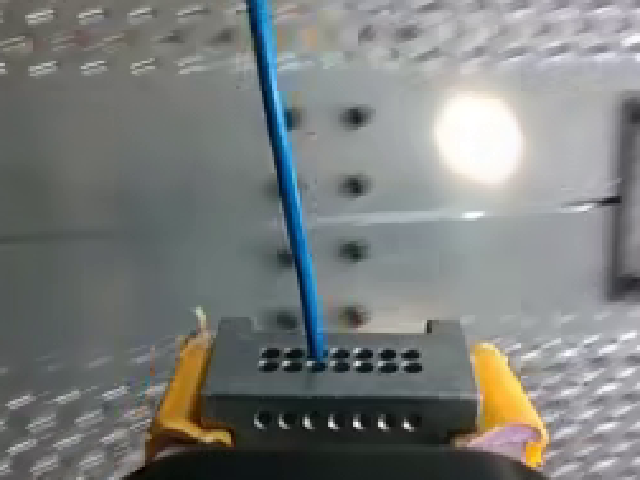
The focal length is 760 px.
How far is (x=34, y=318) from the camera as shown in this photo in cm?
33.4

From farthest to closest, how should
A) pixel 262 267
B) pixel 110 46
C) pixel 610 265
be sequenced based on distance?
1. pixel 610 265
2. pixel 262 267
3. pixel 110 46

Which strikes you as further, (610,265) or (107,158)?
(610,265)

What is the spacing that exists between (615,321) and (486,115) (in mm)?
123

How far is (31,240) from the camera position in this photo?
1.078ft

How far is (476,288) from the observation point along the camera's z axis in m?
0.363

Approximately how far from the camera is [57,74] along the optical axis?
31.9 centimetres

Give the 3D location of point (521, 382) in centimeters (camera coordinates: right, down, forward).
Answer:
(10.0, 7.0, 37.5)

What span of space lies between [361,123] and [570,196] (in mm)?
107

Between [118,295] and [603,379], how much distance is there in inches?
9.42

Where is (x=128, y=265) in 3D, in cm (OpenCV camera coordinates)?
(-8.4, 1.1, 33.6)

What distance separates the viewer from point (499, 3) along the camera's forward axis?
34.1 cm

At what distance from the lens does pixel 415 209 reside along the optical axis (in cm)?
35.1

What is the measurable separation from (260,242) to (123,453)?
0.115 meters

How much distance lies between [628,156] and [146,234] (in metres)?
0.226

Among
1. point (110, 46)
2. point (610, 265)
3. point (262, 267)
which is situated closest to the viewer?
point (110, 46)

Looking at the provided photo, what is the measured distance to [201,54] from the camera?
0.326 metres

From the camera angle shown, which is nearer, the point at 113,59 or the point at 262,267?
the point at 113,59

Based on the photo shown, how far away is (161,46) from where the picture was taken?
0.323 metres

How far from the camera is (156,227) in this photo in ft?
1.100

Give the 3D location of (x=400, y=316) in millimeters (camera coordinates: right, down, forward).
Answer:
(38, 36, 359)

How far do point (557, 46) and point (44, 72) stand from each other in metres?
0.224
